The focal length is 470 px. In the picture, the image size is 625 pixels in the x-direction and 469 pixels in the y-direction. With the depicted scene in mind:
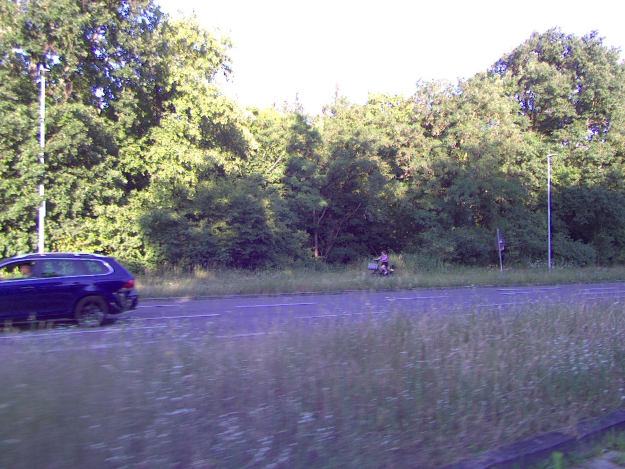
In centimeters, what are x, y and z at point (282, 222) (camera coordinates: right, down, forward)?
(-170, -66, 2603)

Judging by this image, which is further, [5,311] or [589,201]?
[589,201]

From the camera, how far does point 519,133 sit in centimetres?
3628

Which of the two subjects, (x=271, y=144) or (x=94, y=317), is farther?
(x=271, y=144)

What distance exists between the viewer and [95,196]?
68.2 ft

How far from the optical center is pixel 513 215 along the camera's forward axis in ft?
128

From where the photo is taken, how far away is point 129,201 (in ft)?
67.0

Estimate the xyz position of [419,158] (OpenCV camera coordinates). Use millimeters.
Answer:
(7524, -5244, 34482)

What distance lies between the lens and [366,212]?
35.2 meters

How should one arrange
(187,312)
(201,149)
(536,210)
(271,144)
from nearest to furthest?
(187,312), (201,149), (271,144), (536,210)

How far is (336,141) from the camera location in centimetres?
4053

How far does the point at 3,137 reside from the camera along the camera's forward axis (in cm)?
1876

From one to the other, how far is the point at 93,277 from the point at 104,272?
231 mm

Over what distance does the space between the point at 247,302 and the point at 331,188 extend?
94.9 ft

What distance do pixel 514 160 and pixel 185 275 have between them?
32.1 metres

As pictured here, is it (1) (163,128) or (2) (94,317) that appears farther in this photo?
(1) (163,128)

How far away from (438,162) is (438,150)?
1.70 meters

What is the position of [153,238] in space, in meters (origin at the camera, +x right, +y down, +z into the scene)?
(-7.56, 0.16, 21.48)

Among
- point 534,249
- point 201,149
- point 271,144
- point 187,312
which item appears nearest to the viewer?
point 187,312

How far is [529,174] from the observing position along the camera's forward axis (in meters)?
39.7

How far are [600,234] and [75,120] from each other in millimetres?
41121

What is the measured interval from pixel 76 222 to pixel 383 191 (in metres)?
23.8

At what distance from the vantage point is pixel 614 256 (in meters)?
43.4
